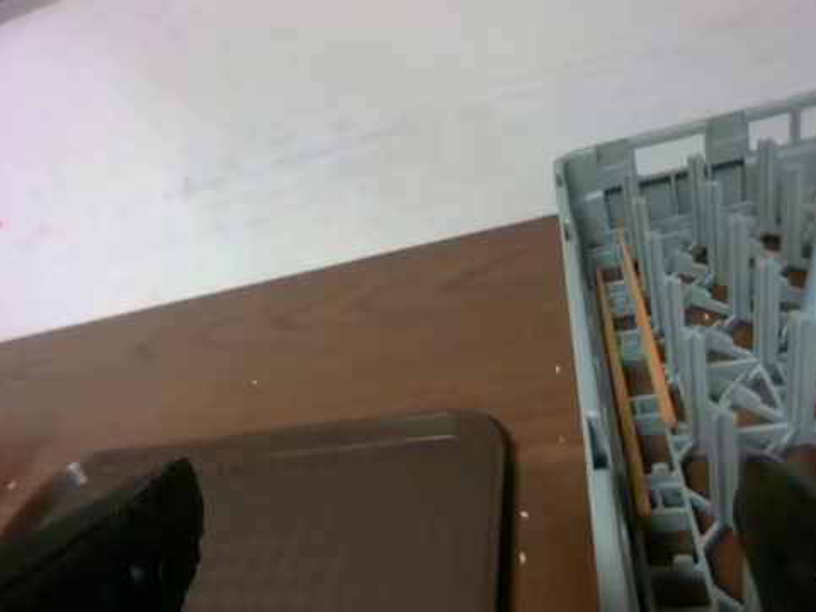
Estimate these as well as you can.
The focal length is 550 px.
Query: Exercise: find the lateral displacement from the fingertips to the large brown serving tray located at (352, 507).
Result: Around 2.8 inches left.
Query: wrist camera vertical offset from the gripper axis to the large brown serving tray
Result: 8.1 inches down.
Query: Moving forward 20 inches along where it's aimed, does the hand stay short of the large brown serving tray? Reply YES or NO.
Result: NO.
